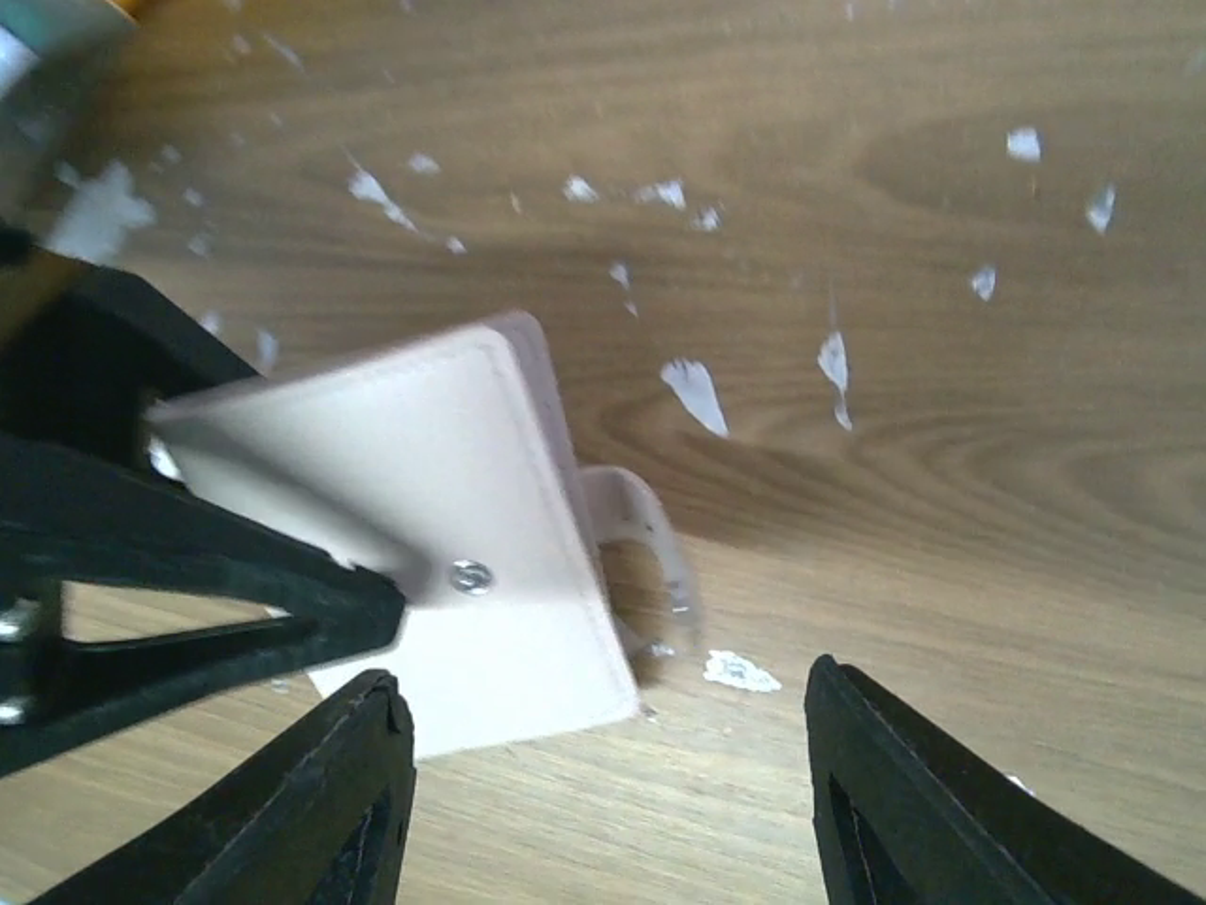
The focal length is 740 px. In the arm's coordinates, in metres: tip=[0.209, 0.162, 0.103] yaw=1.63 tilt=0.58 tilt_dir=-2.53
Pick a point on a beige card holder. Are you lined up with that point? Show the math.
Beige card holder: at (417, 460)
Where the gripper would land: (730, 595)
Offset right in the image ≈ -0.044 m
Offset up in the image ≈ 0.033 m
Image right, in the arm's axes = (cos(yaw), sin(yaw)) = (cos(1.63), sin(1.63)) = (-0.059, 0.998)
Image up, in the arm's axes = (-sin(yaw), cos(yaw)) = (-0.998, -0.059)
Move = offset right * image right + offset up * image up = -0.044 * (-0.059, 0.998) + 0.033 * (-0.998, -0.059) = (-0.030, -0.046) m
New position = tip + move = (0.209, 0.162) + (-0.030, -0.046) = (0.179, 0.116) m
Length of the move = sqrt((-0.030)^2 + (-0.046)^2) = 0.055 m
Lined up (within 0.02 m)? 0.055 >= 0.02, so no
